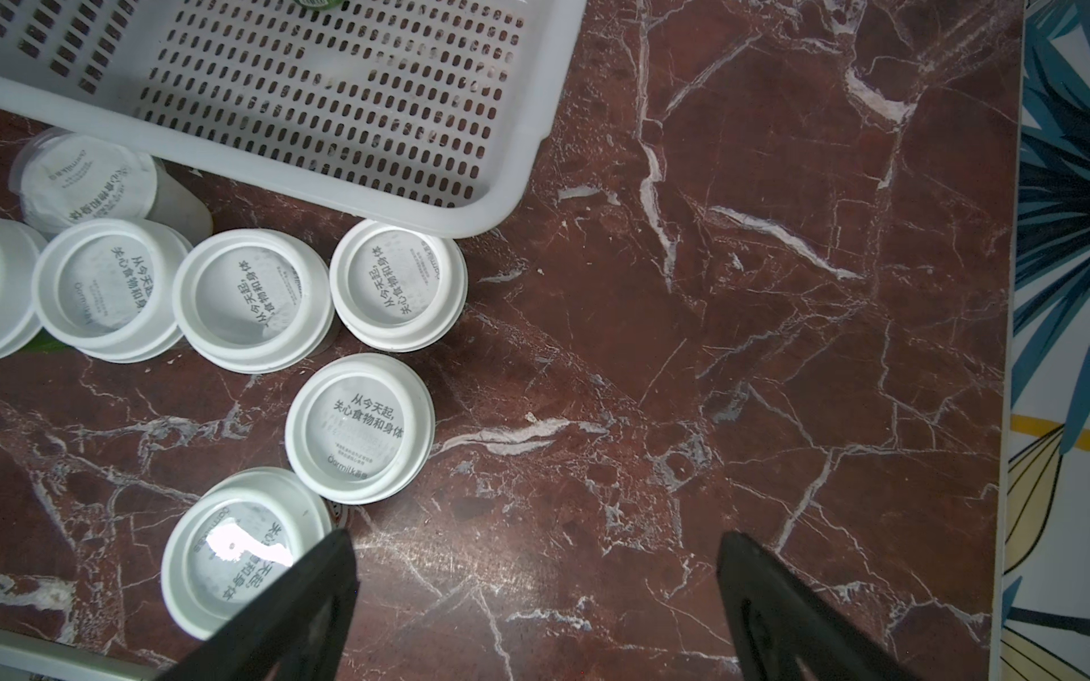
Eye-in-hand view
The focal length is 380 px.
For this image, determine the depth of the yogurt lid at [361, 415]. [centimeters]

~20 centimeters

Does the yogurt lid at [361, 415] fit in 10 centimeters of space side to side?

Yes

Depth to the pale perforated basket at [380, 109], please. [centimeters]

~29 centimeters

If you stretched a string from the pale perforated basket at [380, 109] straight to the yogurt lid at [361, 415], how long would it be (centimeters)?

~22 centimeters

